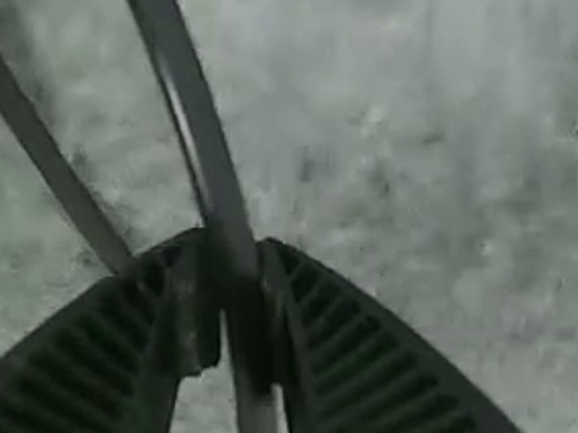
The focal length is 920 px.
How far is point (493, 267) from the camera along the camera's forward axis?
217 mm

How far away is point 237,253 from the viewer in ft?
0.402

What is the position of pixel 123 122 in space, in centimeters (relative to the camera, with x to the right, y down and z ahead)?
(-3.3, -1.8, 18.1)

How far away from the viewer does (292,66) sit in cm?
18.3

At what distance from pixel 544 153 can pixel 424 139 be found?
0.029m

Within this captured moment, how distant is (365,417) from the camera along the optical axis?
10.0 centimetres

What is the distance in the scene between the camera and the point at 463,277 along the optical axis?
21.7 centimetres

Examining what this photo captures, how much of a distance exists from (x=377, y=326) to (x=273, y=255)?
0.071ft

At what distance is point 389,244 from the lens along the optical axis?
209 mm

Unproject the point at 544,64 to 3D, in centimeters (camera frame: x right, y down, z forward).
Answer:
(5.4, -3.2, 19.4)

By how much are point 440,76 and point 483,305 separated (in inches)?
2.39

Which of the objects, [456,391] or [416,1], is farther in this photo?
[416,1]

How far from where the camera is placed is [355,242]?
0.207m

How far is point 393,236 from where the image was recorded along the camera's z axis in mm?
208

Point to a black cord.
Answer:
[139, 13]

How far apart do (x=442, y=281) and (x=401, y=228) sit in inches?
0.71

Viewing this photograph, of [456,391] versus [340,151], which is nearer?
[456,391]

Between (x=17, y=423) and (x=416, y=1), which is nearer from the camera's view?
(x=17, y=423)
